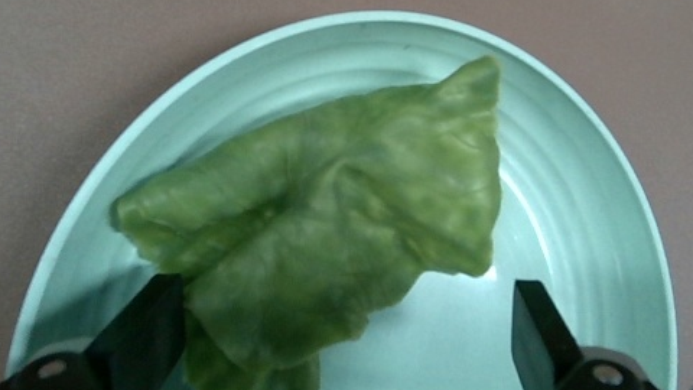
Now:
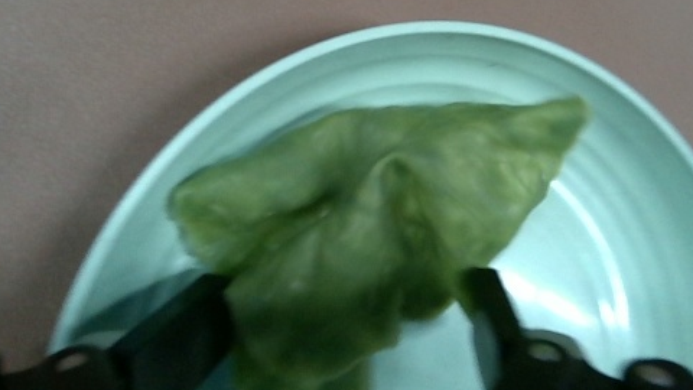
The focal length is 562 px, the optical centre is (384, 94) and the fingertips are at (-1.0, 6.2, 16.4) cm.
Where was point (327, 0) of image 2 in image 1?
out of view
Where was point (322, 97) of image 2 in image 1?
[249, 95]
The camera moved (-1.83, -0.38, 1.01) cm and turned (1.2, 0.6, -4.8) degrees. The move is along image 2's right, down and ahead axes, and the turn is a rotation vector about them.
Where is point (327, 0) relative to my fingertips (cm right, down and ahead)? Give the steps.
In image 1: out of view, so can't triangulate
Depth ≈ 17.6 cm
Right of the camera = (x − centre x) × depth / focal length = (327 − 384) × 17.6 / 562 = -1.8 cm
Down from the camera = (y − centre y) × depth / focal length = (0 − 94) × 17.6 / 562 = -2.9 cm
From the fingertips = (right, down, depth) − fingertips = (-1.8, -2.9, 17.6) − (-1.0, 6.2, 16.4) = (-0.8, -9.1, 1.2) cm
Would closing now pinch that exact spot? no
